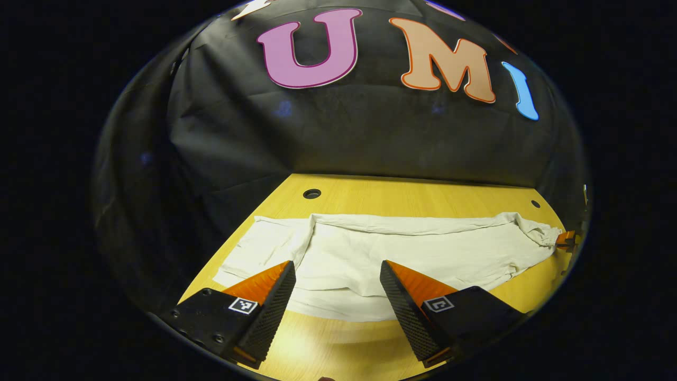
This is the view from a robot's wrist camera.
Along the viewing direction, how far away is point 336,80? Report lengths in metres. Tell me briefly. Measured from the camera, point 336,80 is 0.347 metres away.
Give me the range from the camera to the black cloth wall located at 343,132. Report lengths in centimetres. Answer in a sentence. The camera is separated from the black cloth wall located at 343,132 by 46.3 centimetres.
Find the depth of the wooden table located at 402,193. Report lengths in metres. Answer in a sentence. The wooden table located at 402,193 is at a depth of 0.485 metres.
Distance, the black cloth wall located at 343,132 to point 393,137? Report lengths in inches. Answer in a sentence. The direct distance between the black cloth wall located at 343,132 and point 393,137 works out to 5.7 inches.
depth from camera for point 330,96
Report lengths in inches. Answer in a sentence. Seen from the camera, point 330,96 lies at a depth of 15.2 inches.
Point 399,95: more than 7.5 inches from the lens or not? Yep
